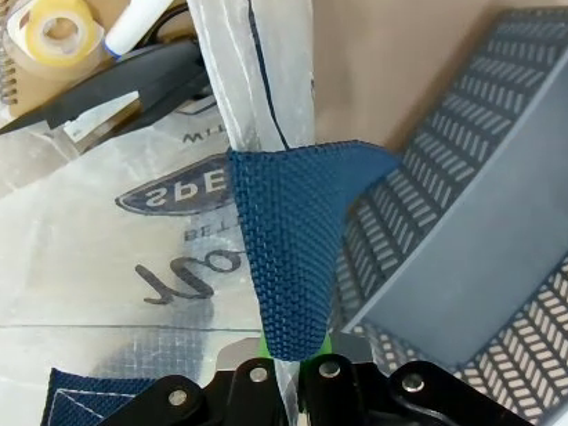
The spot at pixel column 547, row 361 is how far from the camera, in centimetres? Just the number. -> 38.4
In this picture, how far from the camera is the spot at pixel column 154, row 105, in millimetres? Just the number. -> 283
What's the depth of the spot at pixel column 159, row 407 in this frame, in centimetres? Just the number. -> 9.5
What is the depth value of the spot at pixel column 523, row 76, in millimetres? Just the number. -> 261
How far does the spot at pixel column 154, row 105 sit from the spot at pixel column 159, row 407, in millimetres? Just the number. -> 221
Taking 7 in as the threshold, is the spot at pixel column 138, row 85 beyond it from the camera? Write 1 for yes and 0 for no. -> 1
